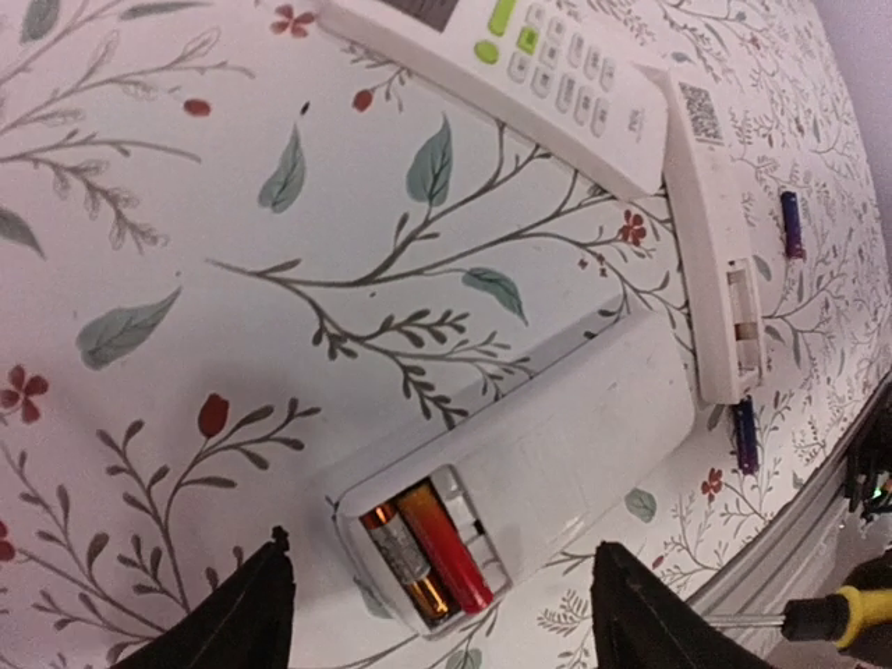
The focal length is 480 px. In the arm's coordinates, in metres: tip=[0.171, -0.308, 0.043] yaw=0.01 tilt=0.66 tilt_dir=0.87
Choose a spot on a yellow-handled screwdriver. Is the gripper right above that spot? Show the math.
Yellow-handled screwdriver: at (810, 626)
Going straight down, the gripper lands at: (395, 526)
Gap right in the image ≈ 0.089 m
Gap up in the image ≈ -0.032 m
Image right, in the arm's axes = (cos(yaw), sin(yaw)) = (cos(0.01), sin(0.01)) = (1.000, 0.010)
Image up, in the arm's axes = (-sin(yaw), cos(yaw)) = (-0.010, 1.000)
Move = gap right × image right + gap up × image up = 0.089 × (1.000, 0.010) + (-0.032) × (-0.010, 1.000) = (0.089, -0.031) m
Target = tip + move = (0.171, -0.308) + (0.089, -0.031) = (0.260, -0.339) m
Distance to move = √(0.089² + (-0.031)²) = 0.094 m
Lined up (within 0.02 m)? 0.094 ≥ 0.02, so no
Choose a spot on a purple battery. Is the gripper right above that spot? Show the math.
Purple battery: at (788, 198)
Going straight down, the gripper lands at: (395, 526)
Gap right in the image ≈ 0.261 m
Gap up in the image ≈ 0.139 m
Image right, in the arm's axes = (cos(yaw), sin(yaw)) = (cos(0.01), sin(0.01)) = (1.000, 0.010)
Image up, in the arm's axes = (-sin(yaw), cos(yaw)) = (-0.010, 1.000)
Move = gap right × image right + gap up × image up = 0.261 × (1.000, 0.010) + 0.139 × (-0.010, 1.000) = (0.260, 0.142) m
Target = tip + move = (0.171, -0.308) + (0.260, 0.142) = (0.431, -0.166) m
Distance to move = √(0.260² + 0.142²) = 0.296 m
Lined up (within 0.02 m)? 0.296 ≥ 0.02, so no
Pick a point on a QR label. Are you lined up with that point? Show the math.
QR label: at (701, 110)
Going straight down, the gripper lands at: (395, 526)
Gap right in the image ≈ 0.137 m
Gap up in the image ≈ 0.152 m
Image right, in the arm's axes = (cos(yaw), sin(yaw)) = (cos(0.01), sin(0.01)) = (1.000, 0.010)
Image up, in the arm's axes = (-sin(yaw), cos(yaw)) = (-0.010, 1.000)
Move = gap right × image right + gap up × image up = 0.137 × (1.000, 0.010) + 0.152 × (-0.010, 1.000) = (0.135, 0.153) m
Target = tip + move = (0.171, -0.308) + (0.135, 0.153) = (0.306, -0.155) m
Distance to move = √(0.135² + 0.153²) = 0.204 m
Lined up (within 0.02 m)? 0.204 ≥ 0.02, so no
